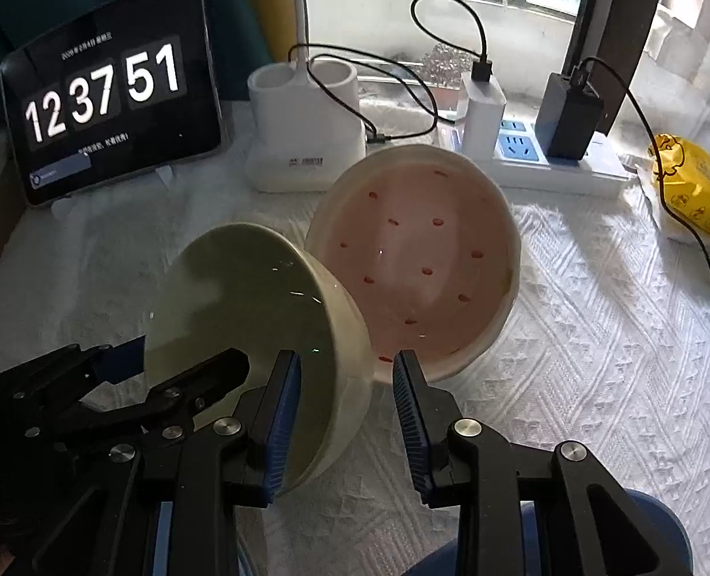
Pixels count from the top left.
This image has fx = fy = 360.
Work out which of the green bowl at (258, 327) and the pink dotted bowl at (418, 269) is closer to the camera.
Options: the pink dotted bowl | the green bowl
the green bowl
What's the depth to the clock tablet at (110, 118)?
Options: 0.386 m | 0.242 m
0.242 m
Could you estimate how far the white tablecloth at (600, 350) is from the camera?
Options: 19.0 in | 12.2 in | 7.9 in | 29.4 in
7.9 in
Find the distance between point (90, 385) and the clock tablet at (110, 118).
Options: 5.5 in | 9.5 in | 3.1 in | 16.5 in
9.5 in
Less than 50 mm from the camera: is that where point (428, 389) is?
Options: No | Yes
No
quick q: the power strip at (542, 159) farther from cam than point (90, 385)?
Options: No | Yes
Yes
